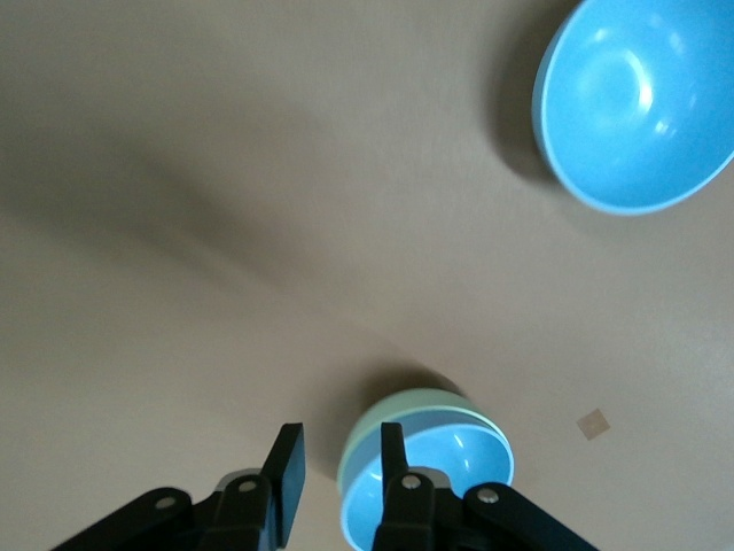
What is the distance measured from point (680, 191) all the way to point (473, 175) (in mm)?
126

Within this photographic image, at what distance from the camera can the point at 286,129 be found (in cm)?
28.6

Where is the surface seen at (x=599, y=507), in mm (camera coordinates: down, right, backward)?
(232, 233, -449)

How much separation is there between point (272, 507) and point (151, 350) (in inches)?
10.32

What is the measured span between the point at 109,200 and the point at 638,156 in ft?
1.145

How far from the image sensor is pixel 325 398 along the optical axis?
1.205ft

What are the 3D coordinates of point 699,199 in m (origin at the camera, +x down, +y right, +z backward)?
(-0.061, 0.247, -0.331)

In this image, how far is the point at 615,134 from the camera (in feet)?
0.948

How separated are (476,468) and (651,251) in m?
0.222

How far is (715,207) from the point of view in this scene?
335 millimetres

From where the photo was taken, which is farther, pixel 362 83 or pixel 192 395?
pixel 192 395

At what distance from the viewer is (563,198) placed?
32.1 cm

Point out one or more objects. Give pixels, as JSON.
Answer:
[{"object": "pale green bowl", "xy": [376, 427]}]

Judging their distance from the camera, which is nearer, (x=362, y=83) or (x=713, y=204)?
(x=362, y=83)

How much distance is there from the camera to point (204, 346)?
33.9 centimetres

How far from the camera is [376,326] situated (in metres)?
0.347

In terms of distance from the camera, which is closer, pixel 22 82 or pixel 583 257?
pixel 22 82

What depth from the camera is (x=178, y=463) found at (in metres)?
0.377
